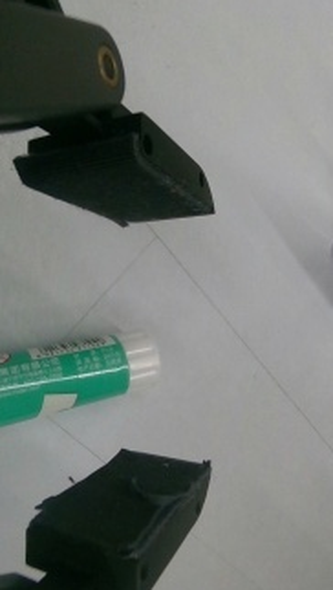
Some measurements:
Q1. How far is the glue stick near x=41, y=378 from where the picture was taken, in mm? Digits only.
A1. 134

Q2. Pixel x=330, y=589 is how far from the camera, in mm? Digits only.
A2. 248

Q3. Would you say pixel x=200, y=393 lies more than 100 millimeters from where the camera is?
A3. Yes.

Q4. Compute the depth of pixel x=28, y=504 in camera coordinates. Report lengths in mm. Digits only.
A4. 152

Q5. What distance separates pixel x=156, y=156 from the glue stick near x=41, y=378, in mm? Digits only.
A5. 88

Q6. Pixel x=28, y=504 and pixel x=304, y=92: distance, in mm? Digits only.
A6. 266

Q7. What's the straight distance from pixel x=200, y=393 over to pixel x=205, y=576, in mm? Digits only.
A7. 95

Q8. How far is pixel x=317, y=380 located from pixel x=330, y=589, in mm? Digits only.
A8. 135

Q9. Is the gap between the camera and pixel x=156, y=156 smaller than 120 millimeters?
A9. Yes.

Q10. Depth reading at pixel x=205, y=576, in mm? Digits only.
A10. 198

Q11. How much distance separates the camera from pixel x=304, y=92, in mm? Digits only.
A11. 248

